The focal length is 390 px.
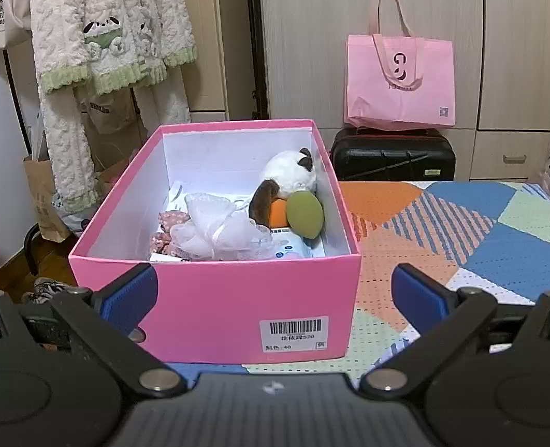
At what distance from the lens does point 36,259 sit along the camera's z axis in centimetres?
142.1

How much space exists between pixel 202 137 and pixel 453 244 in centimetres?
34.1

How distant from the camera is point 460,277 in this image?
0.373 meters

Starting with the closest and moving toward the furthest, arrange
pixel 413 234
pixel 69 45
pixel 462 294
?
pixel 462 294 → pixel 413 234 → pixel 69 45

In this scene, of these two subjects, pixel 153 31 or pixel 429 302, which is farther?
pixel 153 31

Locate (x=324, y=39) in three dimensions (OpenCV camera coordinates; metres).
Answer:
(0.149, -0.542, 1.048)

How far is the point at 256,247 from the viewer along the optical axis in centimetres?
35.3

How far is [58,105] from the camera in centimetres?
82.0

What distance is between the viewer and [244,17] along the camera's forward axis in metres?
1.275

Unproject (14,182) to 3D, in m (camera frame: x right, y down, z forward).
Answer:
(-1.026, -0.132, 1.270)

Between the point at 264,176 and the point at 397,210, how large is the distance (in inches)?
7.17

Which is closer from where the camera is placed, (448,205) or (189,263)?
(189,263)

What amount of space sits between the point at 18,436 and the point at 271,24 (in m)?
1.177

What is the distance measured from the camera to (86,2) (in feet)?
2.463

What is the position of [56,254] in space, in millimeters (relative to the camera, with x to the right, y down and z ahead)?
(-945, 156, 1494)

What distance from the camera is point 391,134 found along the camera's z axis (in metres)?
1.050

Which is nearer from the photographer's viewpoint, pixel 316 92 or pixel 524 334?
pixel 524 334

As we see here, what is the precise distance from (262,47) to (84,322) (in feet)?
3.850

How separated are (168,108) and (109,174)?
301mm

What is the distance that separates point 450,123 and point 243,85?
76.1 cm

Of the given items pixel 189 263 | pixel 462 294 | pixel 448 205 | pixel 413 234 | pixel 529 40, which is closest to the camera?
pixel 462 294

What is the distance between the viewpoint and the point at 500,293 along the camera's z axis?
34.5 centimetres

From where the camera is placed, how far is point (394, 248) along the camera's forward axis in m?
0.426
